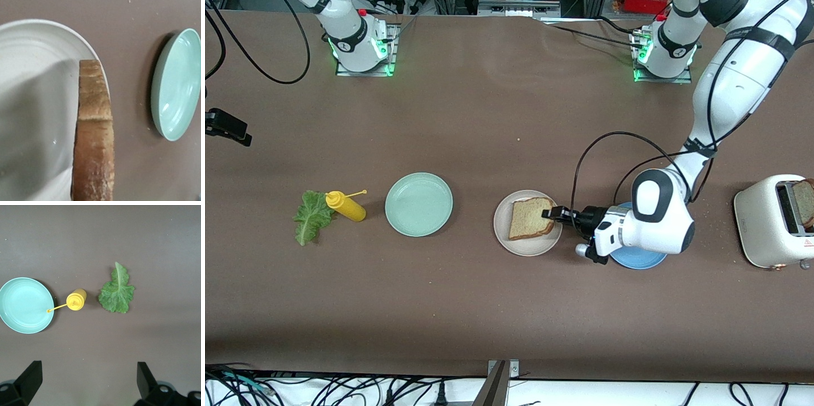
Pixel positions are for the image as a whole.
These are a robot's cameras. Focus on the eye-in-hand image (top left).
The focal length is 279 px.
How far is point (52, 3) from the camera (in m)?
0.25
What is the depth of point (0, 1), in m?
0.21
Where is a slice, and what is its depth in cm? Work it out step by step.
Position in the image: (93, 148)
Endpoints: (75, 139), (113, 141)
Apparent size = sqrt((113 - 75)**2 + (141 - 139)**2) = 38 px
Actual size ~ 1.7 cm
Depth = focal length * actual size / apparent size = 279 * 1.7 / 38 = 12.5 cm
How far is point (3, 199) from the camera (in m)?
0.23
